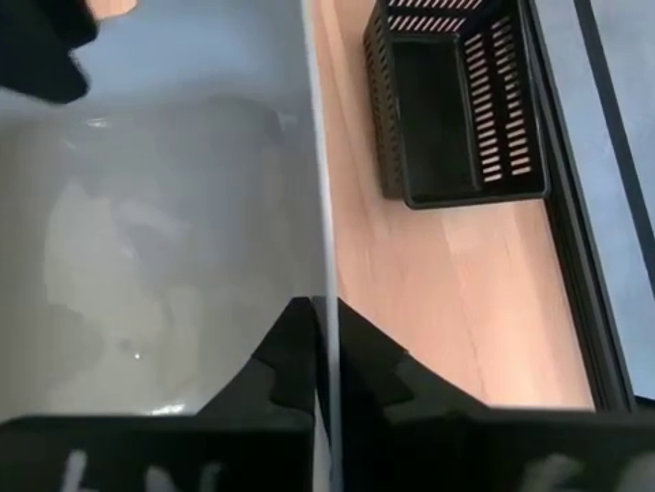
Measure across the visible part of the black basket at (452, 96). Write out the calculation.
Actual span ≈ 11.8 cm
Edges: (373, 107), (533, 91)
Span in pixels = √((533 − 373)² + (107 − 91)²) = 161 px
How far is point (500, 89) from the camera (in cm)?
33.5
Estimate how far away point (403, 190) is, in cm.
30.0
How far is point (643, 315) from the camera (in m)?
1.611
